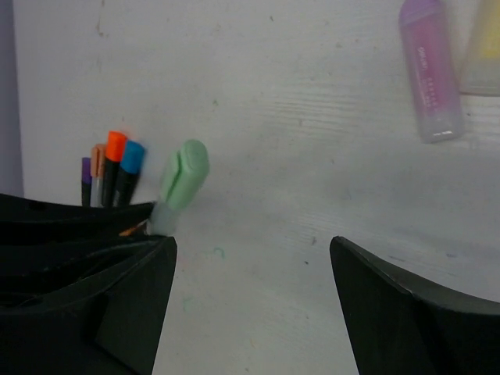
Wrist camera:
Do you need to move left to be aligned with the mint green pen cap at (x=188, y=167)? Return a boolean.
true
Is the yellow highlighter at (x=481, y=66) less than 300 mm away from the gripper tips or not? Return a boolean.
true
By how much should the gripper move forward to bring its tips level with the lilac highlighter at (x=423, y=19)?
roughly 113 mm
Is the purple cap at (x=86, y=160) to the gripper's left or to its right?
left
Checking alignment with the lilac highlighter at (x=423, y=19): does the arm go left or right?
right
